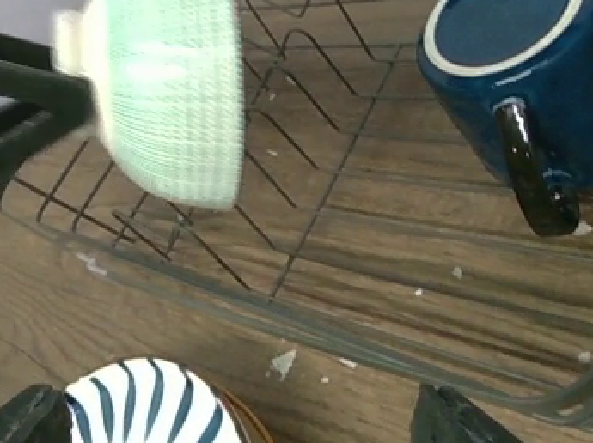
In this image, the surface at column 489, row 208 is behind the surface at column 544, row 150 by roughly 3.3 inches.
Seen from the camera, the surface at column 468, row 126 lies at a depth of 12.6 inches.
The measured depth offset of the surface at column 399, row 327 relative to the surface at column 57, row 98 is 6.0 inches.
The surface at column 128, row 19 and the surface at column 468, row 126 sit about 6.9 inches from each other.
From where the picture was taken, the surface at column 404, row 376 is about 13.9 inches away.
